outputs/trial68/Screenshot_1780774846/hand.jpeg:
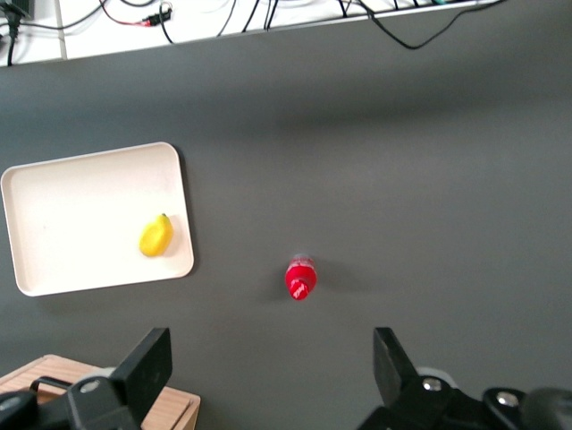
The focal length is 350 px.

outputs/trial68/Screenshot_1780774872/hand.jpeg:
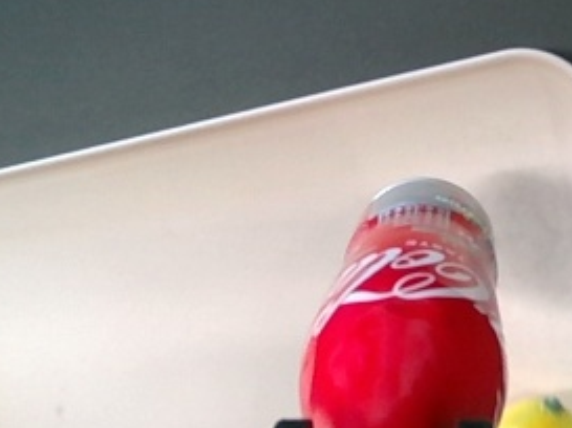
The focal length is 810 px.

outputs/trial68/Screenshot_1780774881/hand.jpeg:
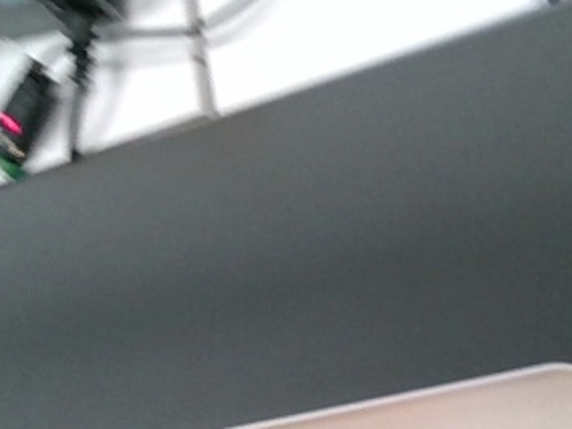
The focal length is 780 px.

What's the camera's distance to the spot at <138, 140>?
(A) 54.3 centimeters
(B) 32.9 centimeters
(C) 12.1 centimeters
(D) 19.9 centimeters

A

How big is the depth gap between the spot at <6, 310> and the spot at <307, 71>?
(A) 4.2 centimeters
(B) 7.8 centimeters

B

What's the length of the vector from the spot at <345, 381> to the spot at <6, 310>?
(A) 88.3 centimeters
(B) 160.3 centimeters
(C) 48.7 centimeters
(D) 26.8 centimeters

D

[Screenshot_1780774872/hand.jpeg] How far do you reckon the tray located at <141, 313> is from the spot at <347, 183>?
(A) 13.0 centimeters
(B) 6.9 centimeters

A

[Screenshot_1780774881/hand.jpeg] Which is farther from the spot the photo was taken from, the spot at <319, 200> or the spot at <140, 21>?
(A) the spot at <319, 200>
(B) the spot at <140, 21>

B

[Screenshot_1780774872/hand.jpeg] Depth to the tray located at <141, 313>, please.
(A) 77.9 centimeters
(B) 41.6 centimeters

B

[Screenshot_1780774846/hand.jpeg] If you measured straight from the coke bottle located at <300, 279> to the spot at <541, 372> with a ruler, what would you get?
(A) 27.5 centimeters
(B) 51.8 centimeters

B

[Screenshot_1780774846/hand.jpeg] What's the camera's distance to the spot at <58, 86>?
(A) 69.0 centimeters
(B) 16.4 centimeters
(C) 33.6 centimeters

A

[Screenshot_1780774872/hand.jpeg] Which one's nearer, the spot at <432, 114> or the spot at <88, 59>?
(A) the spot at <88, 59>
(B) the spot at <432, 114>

B

